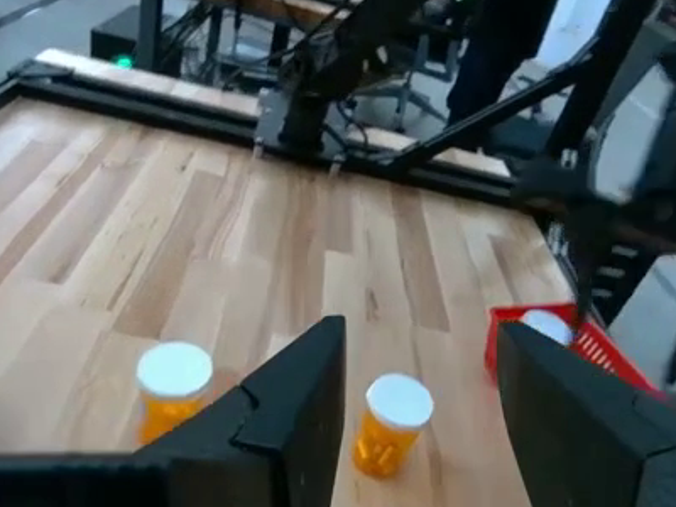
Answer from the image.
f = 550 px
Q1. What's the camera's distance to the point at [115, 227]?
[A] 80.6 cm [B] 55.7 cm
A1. B

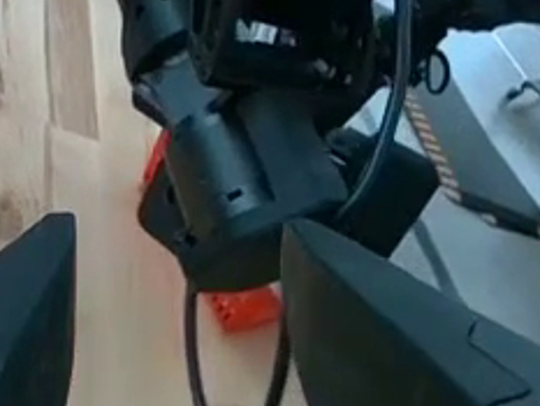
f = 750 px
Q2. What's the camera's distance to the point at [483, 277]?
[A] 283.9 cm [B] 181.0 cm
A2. A

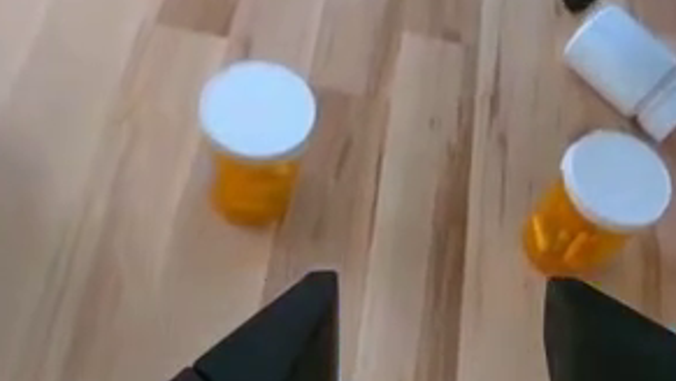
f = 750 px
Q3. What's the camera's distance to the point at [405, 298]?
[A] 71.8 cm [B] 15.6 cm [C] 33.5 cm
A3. C

